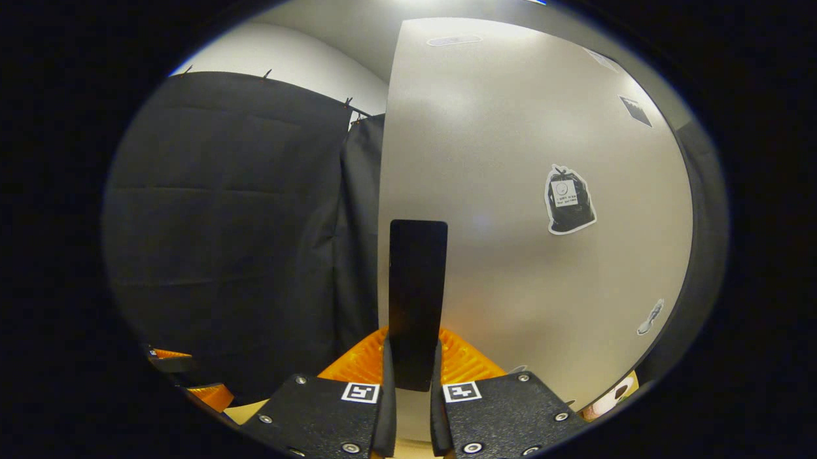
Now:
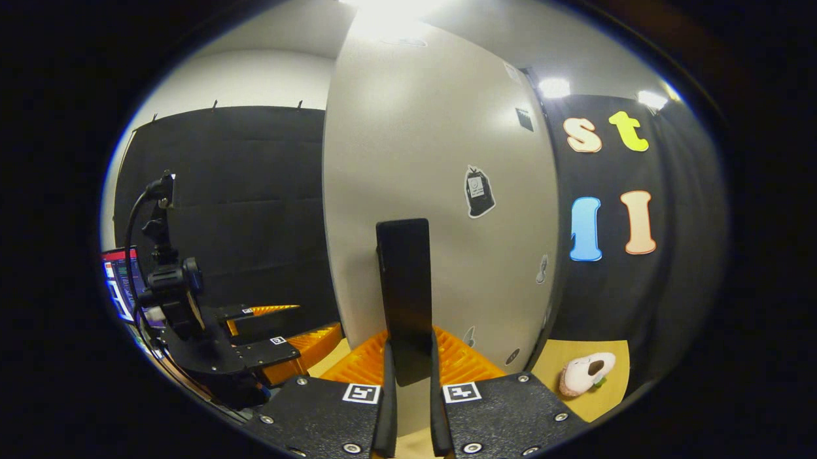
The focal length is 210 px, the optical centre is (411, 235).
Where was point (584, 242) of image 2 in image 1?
hidden
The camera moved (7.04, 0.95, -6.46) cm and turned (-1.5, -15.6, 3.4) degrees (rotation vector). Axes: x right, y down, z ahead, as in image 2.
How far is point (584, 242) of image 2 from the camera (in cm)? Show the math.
In image 1: hidden, so can't triangulate
Estimated depth: about 63.8 cm
